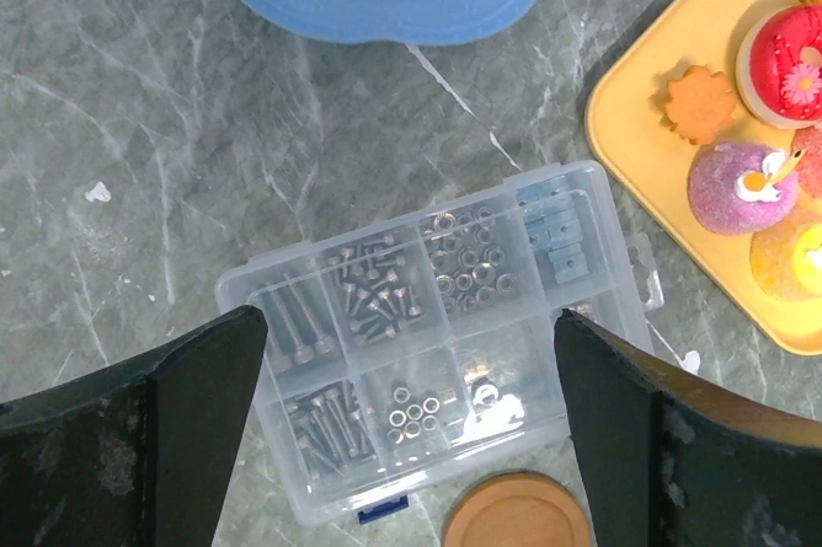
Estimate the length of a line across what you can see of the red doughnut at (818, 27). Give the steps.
Actual span ≈ 6.3 cm
Opposite edges: (807, 5), (807, 121)
Apparent span = 121 − 5 = 116 px
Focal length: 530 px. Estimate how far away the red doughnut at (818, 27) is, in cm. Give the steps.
Distance from the camera = focal length × actual span / apparent span = 530 × 6.3 / 116 = 28.8 cm
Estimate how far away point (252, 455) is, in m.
0.300
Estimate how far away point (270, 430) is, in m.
0.260
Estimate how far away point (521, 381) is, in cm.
27.4
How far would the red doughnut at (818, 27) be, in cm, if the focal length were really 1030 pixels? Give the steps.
Distance from the camera = focal length × actual span / apparent span = 1030 × 6.3 / 116 = 55.9 cm
